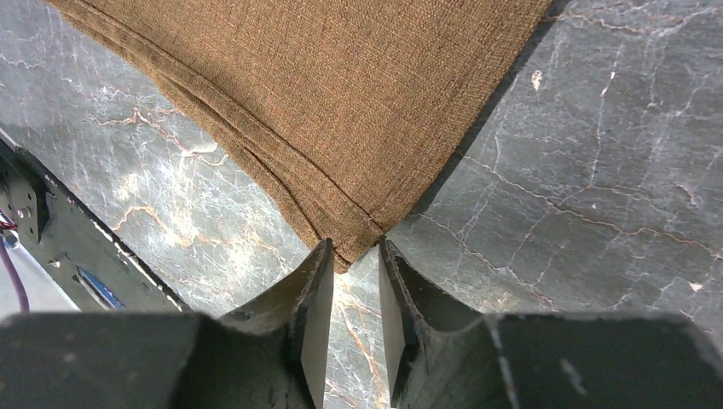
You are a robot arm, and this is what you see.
Distance from the jaw tips to the cloth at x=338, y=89 along the approach axis? Round it. Reply in plain English.
=> 5 centimeters or so.
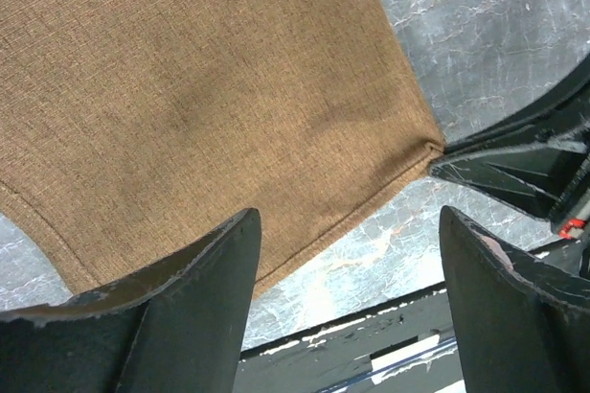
Distance from the jaw tips to the cloth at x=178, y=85 along the approach axis? Round it. Reply in plain English.
=> 10 centimeters or so.
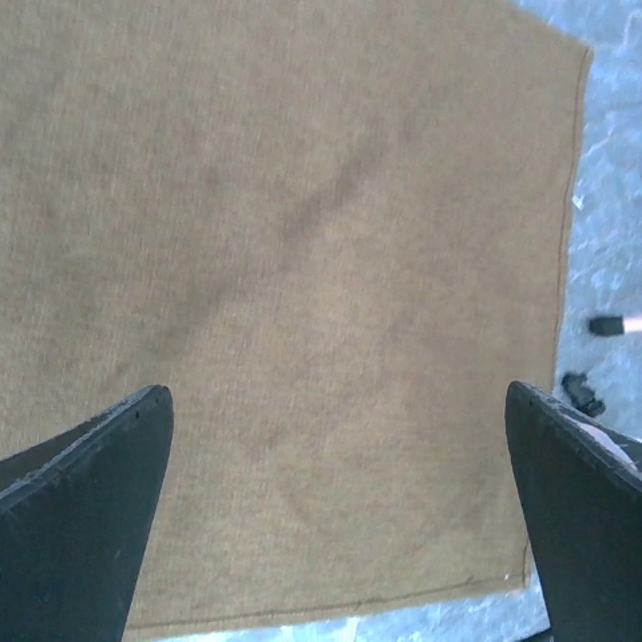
Distance from the jaw tips to the cloth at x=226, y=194 along the approach axis? Round it. Reply in plain English.
=> 20 centimeters or so.
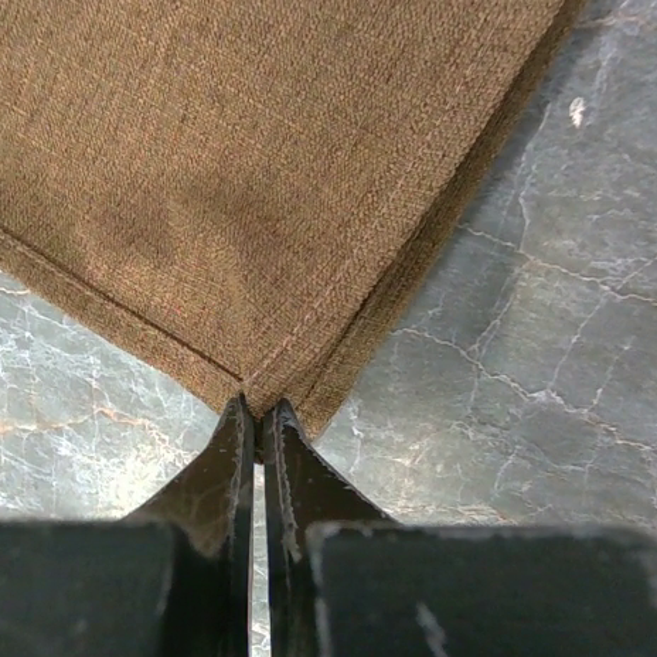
Distance from the jaw tips to the cloth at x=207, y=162 along the approach axis? Round it. Reply in plain English.
=> 6 centimeters or so.
